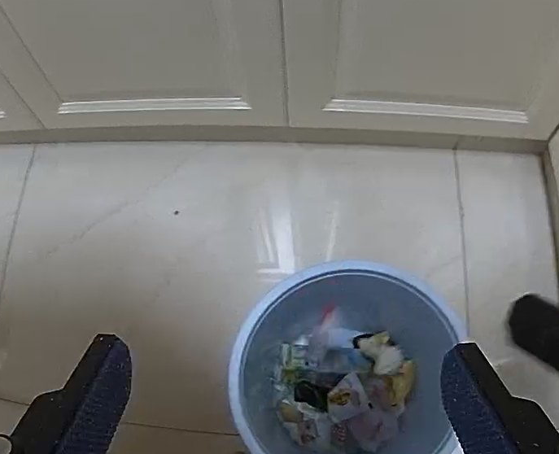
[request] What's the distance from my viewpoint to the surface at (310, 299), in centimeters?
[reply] Along the camera's viewing axis, the surface at (310, 299) is 65.5 centimeters out.
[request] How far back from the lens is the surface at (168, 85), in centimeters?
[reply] The camera is separated from the surface at (168, 85) by 74.4 centimeters.
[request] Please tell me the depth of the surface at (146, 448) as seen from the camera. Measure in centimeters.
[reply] Relative to the camera, the surface at (146, 448) sits at a depth of 74.2 centimeters.
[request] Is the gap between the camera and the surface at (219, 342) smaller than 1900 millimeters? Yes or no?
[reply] yes
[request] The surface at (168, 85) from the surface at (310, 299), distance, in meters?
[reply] The straight-line distance between the surface at (168, 85) and the surface at (310, 299) is 0.370 meters.
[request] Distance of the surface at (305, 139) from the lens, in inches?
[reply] The depth of the surface at (305, 139) is 35.5 inches.
